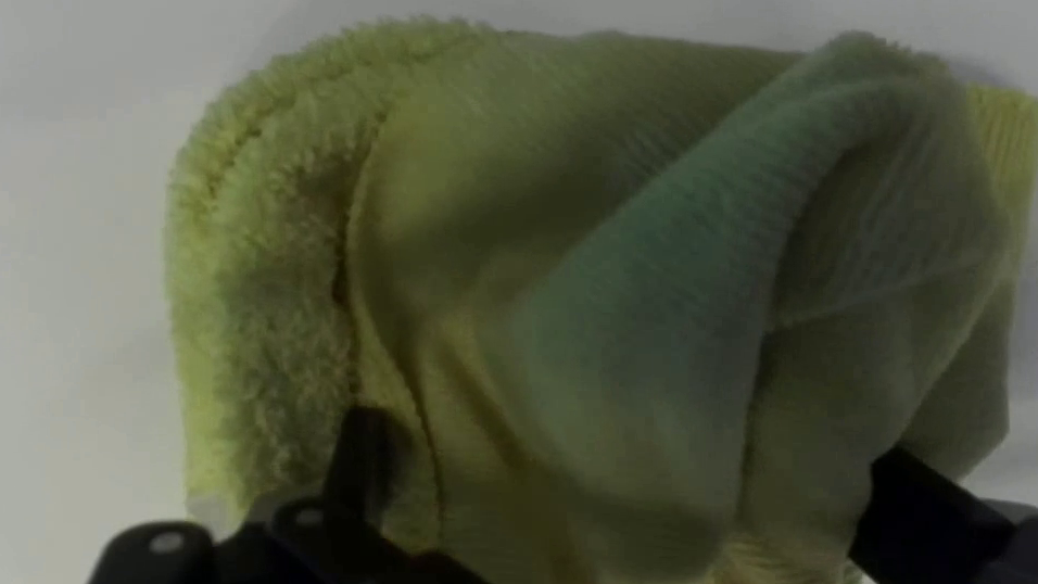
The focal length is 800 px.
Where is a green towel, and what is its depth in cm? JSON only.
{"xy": [650, 385], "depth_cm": 12.7}
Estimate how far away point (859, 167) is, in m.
0.121
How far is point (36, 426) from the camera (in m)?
0.190
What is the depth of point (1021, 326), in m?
0.158
